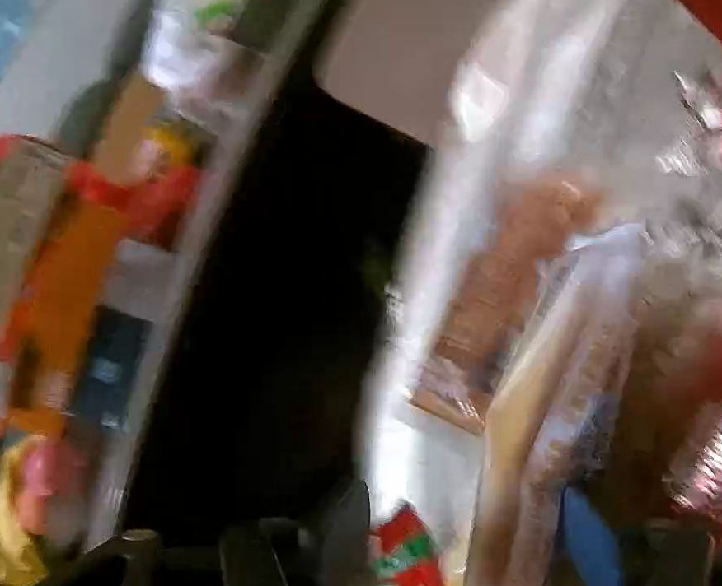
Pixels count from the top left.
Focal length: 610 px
Between the bread packet @ (536, 422) and the cluttered shelf @ (57, 258), the distance is forty-two centimetres.
The spot at pixel (203, 4) is at a depth of sixty-one centimetres.
The Euclidean distance from the spot at pixel (719, 584) to the spot at pixel (203, 4) measures sixty-nine centimetres.
The bread packet @ (536, 422) is at a depth of thirteen centimetres.
The cluttered shelf @ (57, 258) lies at roughly forty-four centimetres from the camera.
